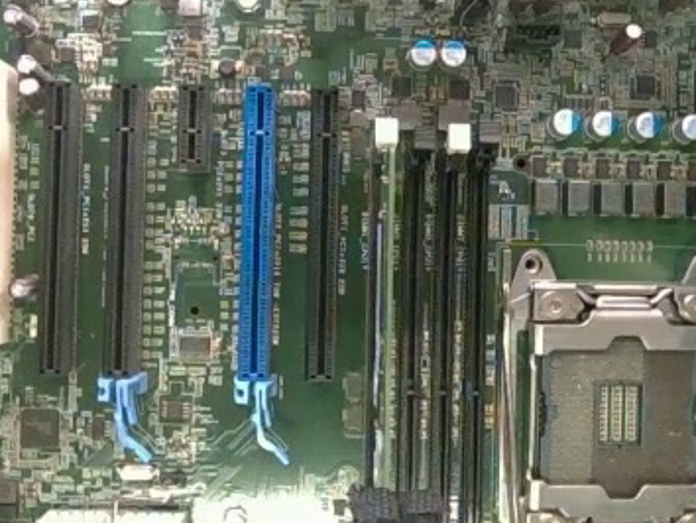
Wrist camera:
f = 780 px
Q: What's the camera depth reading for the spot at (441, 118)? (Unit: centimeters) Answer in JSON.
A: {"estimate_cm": 24.3}
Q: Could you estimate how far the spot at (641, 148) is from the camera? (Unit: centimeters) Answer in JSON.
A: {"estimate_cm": 25.0}
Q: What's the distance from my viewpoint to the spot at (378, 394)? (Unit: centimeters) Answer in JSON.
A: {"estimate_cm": 24.7}
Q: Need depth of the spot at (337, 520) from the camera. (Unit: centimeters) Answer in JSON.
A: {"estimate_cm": 24.9}
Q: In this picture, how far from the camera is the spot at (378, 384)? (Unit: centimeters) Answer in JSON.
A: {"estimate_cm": 24.7}
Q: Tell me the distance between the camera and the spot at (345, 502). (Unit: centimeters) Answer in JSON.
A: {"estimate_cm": 25.0}
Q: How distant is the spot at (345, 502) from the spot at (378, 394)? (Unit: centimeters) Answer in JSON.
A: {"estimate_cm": 3.6}
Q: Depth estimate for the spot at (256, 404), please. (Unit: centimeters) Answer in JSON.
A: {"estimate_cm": 23.2}
